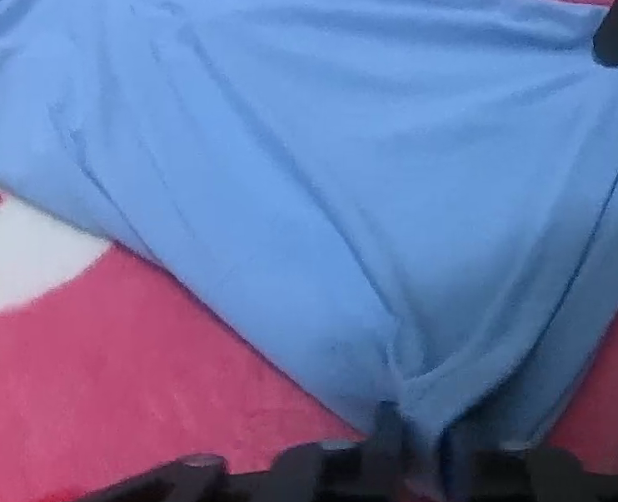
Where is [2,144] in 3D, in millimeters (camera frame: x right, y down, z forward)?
(-133, -44, 240)

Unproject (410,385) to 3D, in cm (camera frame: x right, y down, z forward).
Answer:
(2.5, 3.4, 15.3)

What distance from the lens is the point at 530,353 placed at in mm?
163

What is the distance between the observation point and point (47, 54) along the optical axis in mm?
278

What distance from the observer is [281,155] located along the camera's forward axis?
0.708 feet

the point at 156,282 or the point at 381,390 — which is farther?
the point at 156,282

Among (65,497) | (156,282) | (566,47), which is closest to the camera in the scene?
(65,497)

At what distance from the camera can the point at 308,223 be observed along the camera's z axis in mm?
198

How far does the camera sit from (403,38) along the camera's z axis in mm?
253

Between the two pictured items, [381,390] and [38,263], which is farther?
[38,263]

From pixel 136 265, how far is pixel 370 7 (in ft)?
0.501

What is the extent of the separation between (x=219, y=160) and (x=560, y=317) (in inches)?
4.98

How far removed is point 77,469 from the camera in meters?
0.156

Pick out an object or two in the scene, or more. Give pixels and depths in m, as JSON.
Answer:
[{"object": "blue shirt", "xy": [284, 136], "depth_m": 0.220}, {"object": "pink flower blanket", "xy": [26, 369], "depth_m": 0.178}]

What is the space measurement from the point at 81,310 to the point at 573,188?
165 millimetres

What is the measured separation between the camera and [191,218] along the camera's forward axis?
203 mm

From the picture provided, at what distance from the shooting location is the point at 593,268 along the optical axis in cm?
17.8

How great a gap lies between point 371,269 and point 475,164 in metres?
0.057
